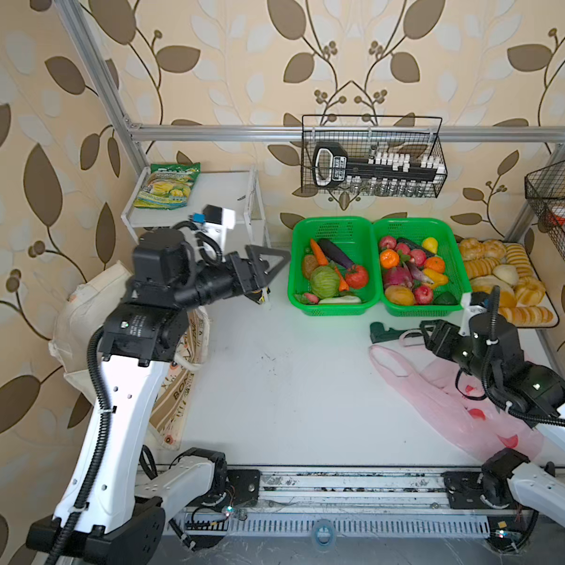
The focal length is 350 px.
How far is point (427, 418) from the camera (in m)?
0.846
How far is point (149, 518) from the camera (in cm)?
41.8
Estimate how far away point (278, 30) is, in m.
0.770
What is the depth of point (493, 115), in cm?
88.8
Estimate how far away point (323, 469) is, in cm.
78.0
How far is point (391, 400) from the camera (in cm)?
88.9
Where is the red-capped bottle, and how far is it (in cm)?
(559, 216), 82.3 cm
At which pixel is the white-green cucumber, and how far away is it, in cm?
(345, 300), 103.7 cm
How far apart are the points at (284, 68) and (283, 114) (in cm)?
11.1
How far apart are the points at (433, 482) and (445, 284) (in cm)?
54.5
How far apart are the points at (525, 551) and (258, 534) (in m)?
0.533
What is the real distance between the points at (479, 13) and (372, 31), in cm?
22.8
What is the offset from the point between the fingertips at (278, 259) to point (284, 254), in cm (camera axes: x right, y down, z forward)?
1.4, -0.5, -4.2
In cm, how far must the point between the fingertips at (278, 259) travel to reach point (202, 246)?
13.0
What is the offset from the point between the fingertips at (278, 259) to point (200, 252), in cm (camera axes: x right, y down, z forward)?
-10.9, -0.7, -7.3
